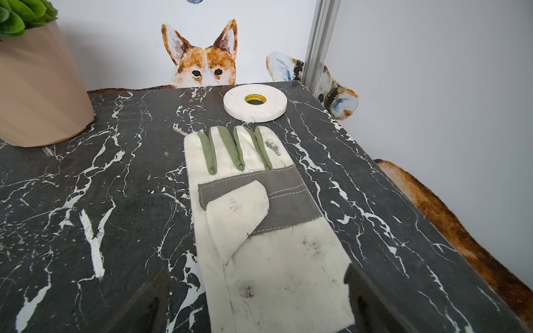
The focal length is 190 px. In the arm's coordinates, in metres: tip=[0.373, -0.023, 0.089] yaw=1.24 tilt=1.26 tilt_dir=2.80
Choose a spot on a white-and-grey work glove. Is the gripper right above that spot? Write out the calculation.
White-and-grey work glove: pixel (274, 260)
Going straight down, the gripper lands at: (255, 308)
Offset right in the picture ~ 0.018 m
Offset up in the picture ~ 0.035 m
Picture right, in the arm's axes = (cos(yaw), sin(yaw)) = (cos(1.24), sin(1.24)) = (0.325, 0.946)
Picture up, in the arm's axes = (-sin(yaw), cos(yaw)) = (-0.946, 0.325)
Move = offset right * picture right + offset up * picture up = 0.018 * (0.325, 0.946) + 0.035 * (-0.946, 0.325) = (-0.027, 0.028) m
Goal = tip + move = (0.373, -0.023) + (-0.027, 0.028) = (0.346, 0.005) m
Distance to move = sqrt((-0.027)**2 + 0.028**2) = 0.039 m
Lined up (within 0.02 m)? 0.039 >= 0.02, so no
